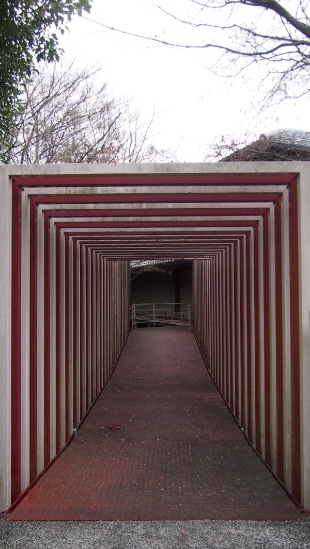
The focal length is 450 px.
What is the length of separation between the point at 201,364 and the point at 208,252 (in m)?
3.93

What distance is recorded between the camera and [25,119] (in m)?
10.0

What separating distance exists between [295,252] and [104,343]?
6480mm

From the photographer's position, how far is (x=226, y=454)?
493cm

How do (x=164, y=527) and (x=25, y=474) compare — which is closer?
(x=164, y=527)

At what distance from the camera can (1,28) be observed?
6441 millimetres

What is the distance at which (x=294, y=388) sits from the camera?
373 centimetres

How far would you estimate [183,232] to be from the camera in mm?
6340

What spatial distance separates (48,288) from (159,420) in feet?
9.41

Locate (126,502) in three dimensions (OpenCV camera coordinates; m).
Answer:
(-0.23, 1.87, 3.68)

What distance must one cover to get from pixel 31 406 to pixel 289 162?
3.13 m

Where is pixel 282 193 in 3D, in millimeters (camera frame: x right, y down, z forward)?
(1161, -740, 4098)

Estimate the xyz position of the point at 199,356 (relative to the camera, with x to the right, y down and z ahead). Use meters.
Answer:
(1.23, 2.28, 12.37)

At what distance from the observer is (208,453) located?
196 inches

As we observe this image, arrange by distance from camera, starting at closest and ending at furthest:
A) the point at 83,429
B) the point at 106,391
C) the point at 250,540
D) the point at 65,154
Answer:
the point at 250,540, the point at 83,429, the point at 106,391, the point at 65,154

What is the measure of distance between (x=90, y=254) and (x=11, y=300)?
3819mm

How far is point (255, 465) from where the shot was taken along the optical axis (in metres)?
4.57

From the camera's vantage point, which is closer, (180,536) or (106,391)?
(180,536)

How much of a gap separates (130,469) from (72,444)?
1.23 metres

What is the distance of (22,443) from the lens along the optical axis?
3795mm

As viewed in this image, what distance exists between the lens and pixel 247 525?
3258 millimetres

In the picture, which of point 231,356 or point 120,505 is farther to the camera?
point 231,356

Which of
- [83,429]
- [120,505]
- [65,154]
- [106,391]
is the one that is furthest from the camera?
[65,154]
